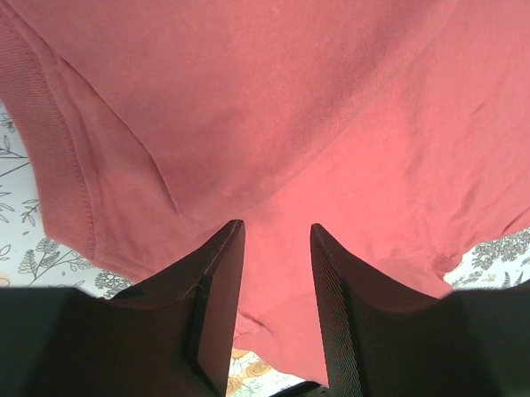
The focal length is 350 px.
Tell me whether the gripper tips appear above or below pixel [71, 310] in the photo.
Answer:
above
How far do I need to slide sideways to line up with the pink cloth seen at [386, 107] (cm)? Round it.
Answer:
7 centimetres right
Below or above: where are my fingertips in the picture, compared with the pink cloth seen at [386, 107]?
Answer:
below
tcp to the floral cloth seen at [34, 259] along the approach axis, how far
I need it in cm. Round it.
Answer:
1 centimetre
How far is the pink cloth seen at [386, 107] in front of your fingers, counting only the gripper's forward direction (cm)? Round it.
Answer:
9 centimetres
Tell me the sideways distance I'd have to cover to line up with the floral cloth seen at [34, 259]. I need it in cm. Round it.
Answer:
14 centimetres left
